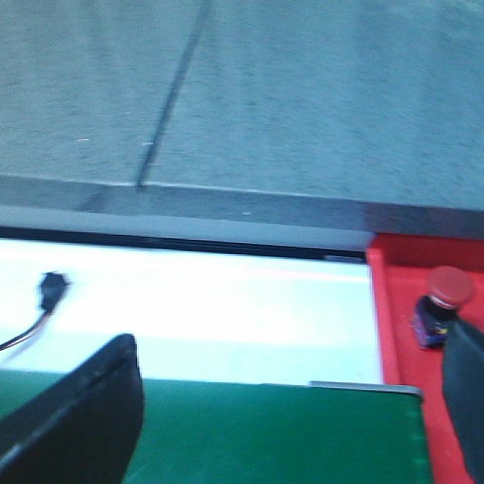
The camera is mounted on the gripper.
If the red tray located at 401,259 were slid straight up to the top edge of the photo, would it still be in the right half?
yes
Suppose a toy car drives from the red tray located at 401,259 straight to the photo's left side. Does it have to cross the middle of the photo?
yes
